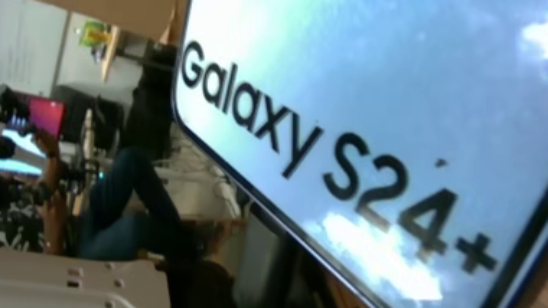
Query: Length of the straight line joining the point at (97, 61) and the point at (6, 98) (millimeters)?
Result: about 1600 mm
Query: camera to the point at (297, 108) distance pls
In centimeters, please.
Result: about 6.2 cm
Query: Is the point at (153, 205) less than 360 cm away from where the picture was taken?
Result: yep
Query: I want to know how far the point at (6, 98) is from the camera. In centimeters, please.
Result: about 230.3 cm
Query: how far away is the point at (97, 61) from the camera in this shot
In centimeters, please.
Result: about 382.4 cm
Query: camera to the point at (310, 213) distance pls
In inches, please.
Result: about 2.4 in
